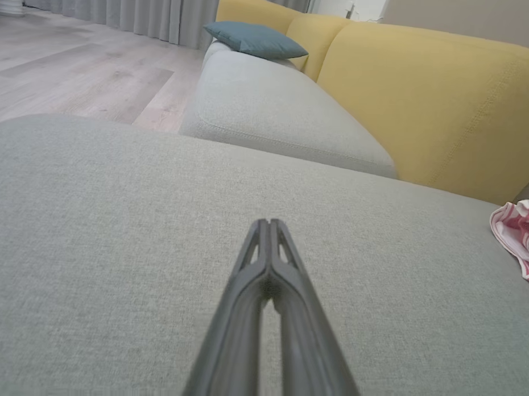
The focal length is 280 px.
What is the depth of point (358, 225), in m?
0.33
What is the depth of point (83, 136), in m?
0.35
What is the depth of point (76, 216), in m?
0.23
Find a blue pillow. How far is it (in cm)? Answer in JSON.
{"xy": [255, 40], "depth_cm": 154.1}
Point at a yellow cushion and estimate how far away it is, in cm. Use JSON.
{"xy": [465, 101], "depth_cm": 62.7}
